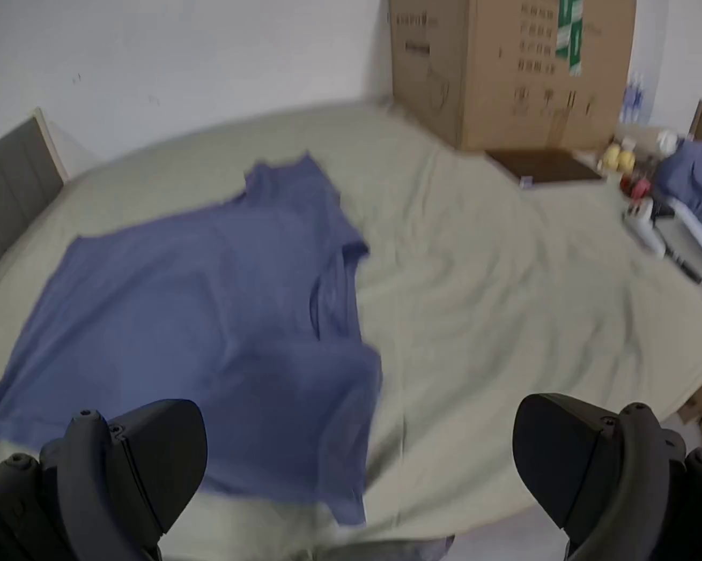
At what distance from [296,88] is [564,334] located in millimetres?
1115

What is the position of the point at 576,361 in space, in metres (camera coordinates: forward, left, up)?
(0.267, -0.244, -0.095)

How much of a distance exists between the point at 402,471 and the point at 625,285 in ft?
1.283

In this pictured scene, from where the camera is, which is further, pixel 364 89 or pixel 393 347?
pixel 364 89

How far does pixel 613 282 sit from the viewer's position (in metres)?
0.329

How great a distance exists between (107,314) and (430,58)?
87.0 cm

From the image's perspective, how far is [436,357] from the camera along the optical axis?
0.300 m

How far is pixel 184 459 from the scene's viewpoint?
0.073 meters

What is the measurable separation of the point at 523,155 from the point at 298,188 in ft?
1.707

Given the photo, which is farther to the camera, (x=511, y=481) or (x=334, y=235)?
(x=334, y=235)

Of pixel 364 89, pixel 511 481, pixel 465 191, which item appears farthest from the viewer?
pixel 364 89

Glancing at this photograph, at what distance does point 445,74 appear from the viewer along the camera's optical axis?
0.567m

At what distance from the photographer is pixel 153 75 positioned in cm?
80.3

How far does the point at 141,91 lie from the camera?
0.830 m

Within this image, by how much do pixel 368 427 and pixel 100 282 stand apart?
49.5 cm

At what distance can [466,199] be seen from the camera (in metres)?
0.485

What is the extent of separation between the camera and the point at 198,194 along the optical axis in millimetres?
583

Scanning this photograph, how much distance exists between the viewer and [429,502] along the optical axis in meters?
0.204

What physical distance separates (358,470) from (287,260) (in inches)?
10.93

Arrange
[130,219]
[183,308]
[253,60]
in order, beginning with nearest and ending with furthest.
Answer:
[183,308] → [130,219] → [253,60]

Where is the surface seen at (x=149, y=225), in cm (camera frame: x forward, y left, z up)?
(51.9, 40.3, 10.2)

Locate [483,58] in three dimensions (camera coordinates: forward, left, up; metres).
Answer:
(0.461, -0.264, 0.439)

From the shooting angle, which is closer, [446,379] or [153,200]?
[446,379]
